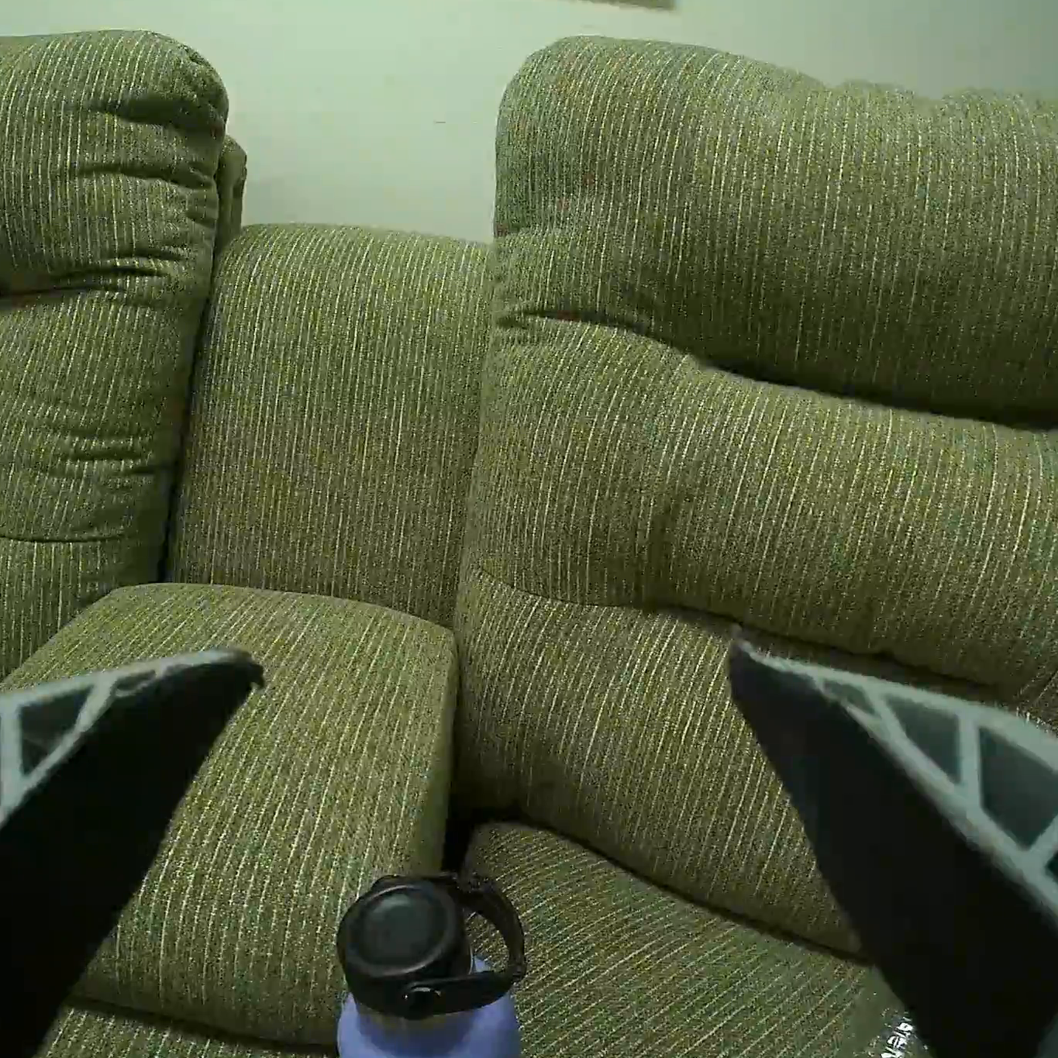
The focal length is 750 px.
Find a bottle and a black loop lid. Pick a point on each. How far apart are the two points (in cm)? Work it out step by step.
Bottle: pixel (429, 1039), depth ≈ 25.2 cm
Black loop lid: pixel (402, 938), depth ≈ 25.6 cm
Gap across the image ≈ 4.2 cm
Depth gap = 25.6 − 25.2 = 0.4 cm
Straight-line distance = √(gap across the image² + depth gap²) = √(4.2² + 0.4²) = 4.2 cm
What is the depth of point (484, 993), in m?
0.250
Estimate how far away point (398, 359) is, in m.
0.732
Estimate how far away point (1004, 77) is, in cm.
86.5
